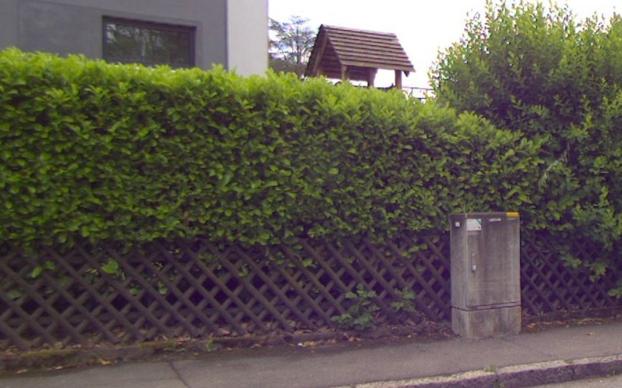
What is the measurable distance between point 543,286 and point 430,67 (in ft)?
9.34

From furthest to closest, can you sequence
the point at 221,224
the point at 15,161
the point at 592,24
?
the point at 592,24 → the point at 221,224 → the point at 15,161

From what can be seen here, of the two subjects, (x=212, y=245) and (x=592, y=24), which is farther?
(x=592, y=24)

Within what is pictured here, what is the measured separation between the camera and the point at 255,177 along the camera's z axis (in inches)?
264

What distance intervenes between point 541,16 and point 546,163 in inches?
61.5

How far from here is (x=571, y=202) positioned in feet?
24.9

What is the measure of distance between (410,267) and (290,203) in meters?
1.30

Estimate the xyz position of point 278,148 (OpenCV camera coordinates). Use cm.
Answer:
(-27, -39, 677)

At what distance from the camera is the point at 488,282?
675cm

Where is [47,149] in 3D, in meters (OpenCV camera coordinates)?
(-1.96, -0.33, 6.24)

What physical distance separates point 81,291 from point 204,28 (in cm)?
926

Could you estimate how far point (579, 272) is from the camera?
7.61 m

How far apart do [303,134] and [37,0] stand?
8913mm

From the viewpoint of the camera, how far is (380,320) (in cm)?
699

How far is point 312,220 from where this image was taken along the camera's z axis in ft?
22.9

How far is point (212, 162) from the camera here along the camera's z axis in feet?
21.6

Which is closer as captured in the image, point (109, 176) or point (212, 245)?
point (109, 176)

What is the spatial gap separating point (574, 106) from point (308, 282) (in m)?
3.51

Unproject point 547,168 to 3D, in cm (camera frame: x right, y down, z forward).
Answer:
(244, -25, 744)

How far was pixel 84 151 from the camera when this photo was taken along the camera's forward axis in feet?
20.6

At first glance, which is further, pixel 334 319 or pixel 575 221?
pixel 575 221

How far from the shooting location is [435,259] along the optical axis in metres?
7.25

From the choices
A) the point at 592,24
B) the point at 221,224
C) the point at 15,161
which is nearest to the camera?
the point at 15,161
